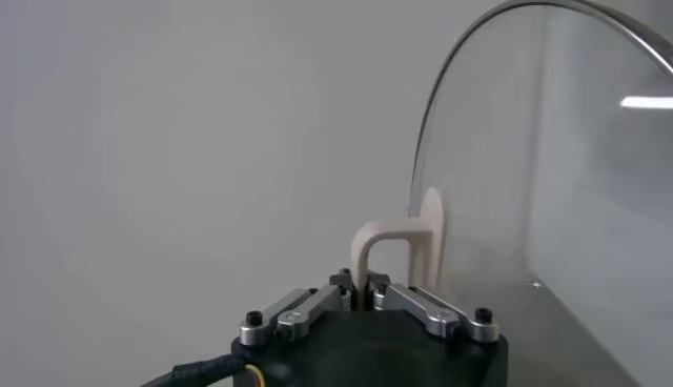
The real-world distance between pixel <49, 42> and pixel <294, 70> is approximately 17.1in.
The distance from the camera to pixel <109, 349> minus the distance to pixel <49, 42> comes out to 6.3in.
The depth of pixel <251, 61> is 23.1in.
The camera is separated from pixel <294, 70> by 23.0in.
The z-distance from the camera to pixel <77, 265> is 27.8in.
When pixel <307, 60> and pixel <94, 198> are compared by distance to the camera, the closer is pixel <307, 60>.
